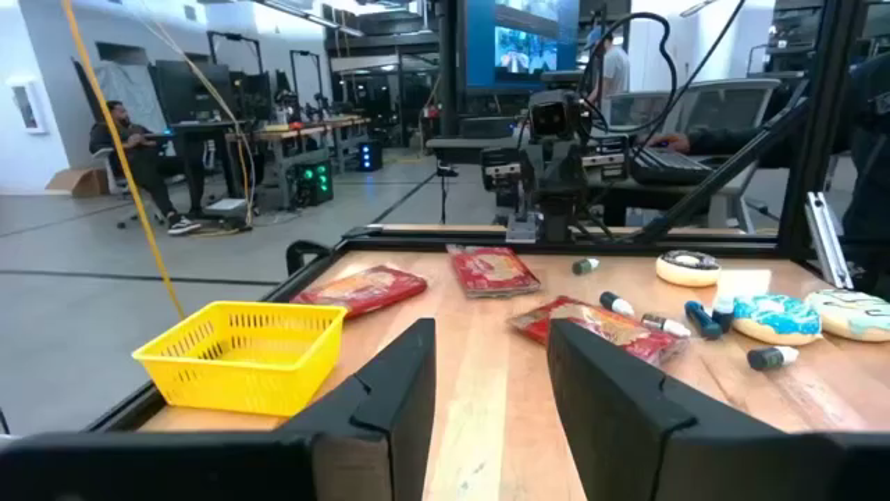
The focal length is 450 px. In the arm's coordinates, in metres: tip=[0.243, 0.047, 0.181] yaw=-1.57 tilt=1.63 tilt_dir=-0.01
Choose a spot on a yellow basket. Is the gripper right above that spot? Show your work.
Yellow basket: pixel (273, 370)
Going straight down, the gripper lands: below the picture
Error right in the picture: about -0.154 m
Error up in the picture: about 0.209 m
Picture right, in the arm's axes = (cos(yaw), sin(yaw)) = (cos(-1.57), sin(-1.57)) = (0.001, -1.000)
Picture up, in the arm's axes = (-sin(yaw), cos(yaw)) = (1.000, 0.001)
Move = error right * picture right + error up * picture up = -0.154 * (0.001, -1.000) + 0.209 * (1.000, 0.001) = (0.209, 0.154) m
New position = tip + move = (0.243, 0.047) + (0.209, 0.154) = (0.452, 0.201) m
Length of the move = sqrt(0.209^2 + 0.154^2) = 0.260 m
Lined up (within 0.02 m)? 0.260 >= 0.02, so no
